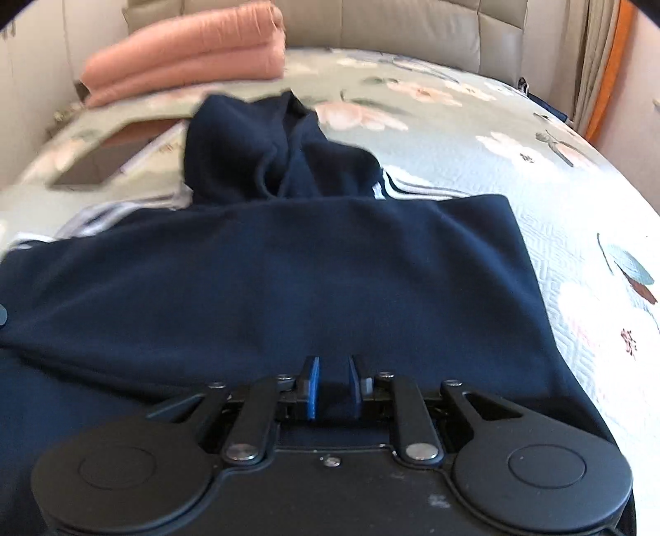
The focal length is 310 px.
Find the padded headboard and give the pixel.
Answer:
(392, 20)

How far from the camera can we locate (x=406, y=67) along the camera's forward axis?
2.964 ft

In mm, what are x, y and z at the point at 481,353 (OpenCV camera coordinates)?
(104, 47, 192)

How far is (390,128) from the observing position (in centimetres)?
45.1

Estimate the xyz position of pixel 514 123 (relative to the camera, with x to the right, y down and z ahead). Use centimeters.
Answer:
(48.2, -42.9, 62.4)

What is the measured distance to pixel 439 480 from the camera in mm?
48

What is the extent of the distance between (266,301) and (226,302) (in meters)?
0.029

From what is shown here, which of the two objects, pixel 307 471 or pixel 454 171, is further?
pixel 454 171

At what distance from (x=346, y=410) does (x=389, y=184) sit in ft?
0.819

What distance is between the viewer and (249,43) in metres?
0.589

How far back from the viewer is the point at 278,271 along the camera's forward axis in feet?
0.745

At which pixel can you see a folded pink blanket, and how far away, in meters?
(185, 66), 0.588 meters

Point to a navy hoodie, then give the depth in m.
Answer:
(288,268), 0.228 m

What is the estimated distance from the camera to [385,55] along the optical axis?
100.5 cm

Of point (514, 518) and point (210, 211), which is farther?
point (210, 211)

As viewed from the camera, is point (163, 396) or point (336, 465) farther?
point (163, 396)

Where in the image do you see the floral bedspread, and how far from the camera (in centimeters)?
(536, 173), 42.7 centimeters

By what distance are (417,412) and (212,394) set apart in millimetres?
59

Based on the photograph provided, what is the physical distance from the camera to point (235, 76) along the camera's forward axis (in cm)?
63.6

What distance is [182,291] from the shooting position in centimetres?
21.1

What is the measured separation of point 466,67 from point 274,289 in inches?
58.31
